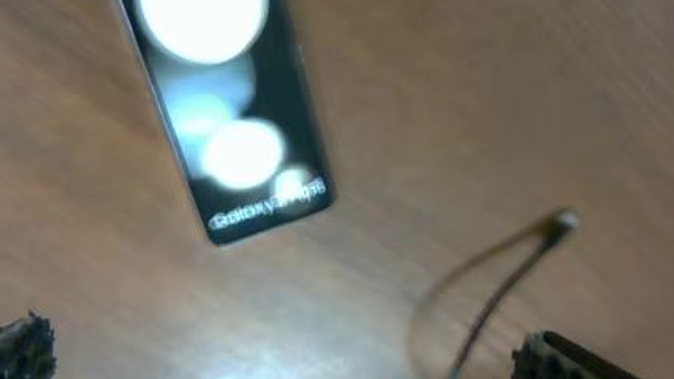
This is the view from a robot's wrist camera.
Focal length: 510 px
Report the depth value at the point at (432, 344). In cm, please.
32.1 cm.
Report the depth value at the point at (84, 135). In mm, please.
226 mm.
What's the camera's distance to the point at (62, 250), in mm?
238 mm.
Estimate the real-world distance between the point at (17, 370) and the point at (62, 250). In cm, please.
17.8 cm.
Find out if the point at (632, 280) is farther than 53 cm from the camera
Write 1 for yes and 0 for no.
0
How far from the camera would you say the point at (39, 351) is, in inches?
3.4 in.
